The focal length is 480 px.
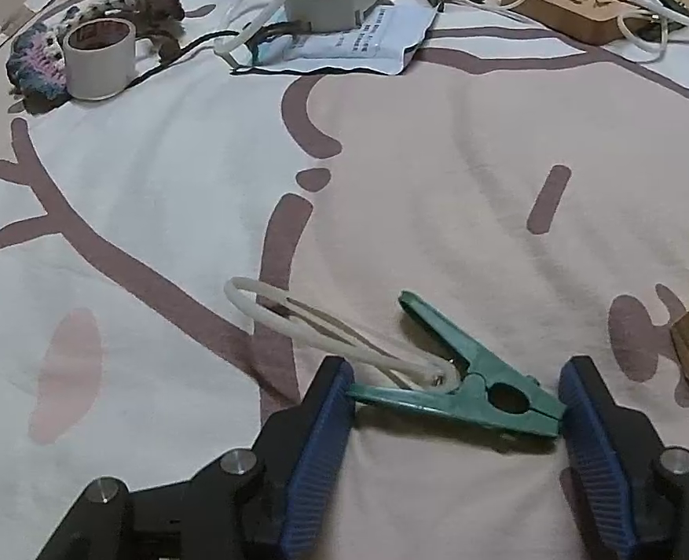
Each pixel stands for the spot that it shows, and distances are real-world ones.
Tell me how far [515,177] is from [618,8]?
14.2 centimetres

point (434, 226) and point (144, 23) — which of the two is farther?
point (144, 23)

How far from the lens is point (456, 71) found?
19.5cm

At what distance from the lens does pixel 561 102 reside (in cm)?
17.3

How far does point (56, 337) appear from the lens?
0.14 meters

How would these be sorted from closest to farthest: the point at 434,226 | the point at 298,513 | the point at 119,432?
the point at 298,513 → the point at 119,432 → the point at 434,226

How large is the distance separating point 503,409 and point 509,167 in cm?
8.6

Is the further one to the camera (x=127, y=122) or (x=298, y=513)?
(x=127, y=122)

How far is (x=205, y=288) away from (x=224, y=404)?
0.130ft

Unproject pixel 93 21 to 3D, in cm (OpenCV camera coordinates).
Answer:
(-15.6, -14.1, 22.4)

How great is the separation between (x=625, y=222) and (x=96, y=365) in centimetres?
17.4

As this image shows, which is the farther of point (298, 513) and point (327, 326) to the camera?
point (327, 326)

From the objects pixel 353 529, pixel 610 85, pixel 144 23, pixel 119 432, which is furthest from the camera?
pixel 144 23

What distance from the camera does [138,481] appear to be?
4.46 inches

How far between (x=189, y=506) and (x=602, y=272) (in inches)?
4.76

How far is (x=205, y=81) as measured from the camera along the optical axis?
22.3 centimetres

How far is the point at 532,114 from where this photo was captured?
0.17 m

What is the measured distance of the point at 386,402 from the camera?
112 mm

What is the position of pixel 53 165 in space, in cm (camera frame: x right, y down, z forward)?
(-14.4, -5.0, 19.8)

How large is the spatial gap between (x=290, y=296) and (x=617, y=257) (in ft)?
0.32

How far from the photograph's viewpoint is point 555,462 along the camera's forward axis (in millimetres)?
100

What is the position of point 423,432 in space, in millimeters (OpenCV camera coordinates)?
(18, 37, 111)

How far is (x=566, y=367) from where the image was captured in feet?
0.35
